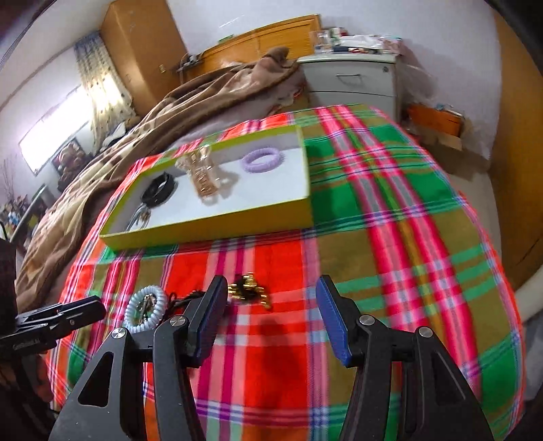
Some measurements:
Question: How far is the surface at 183,215 from where the picture was taken in centimeters? A rough figure will do. Don't use digits.
Answer: Twenty-three centimetres.

Question: Is the surface at 124,292 farther from the camera than the surface at 280,60? (yes/no)
Answer: No.

Question: Need the closer of the surface at 117,182 and the surface at 360,195 to the camera.
Answer: The surface at 360,195.

Question: What's the z-distance of the surface at 415,250 from the camera in centimeters? A rough figure will do. Don't use digits.
Answer: Thirteen centimetres.

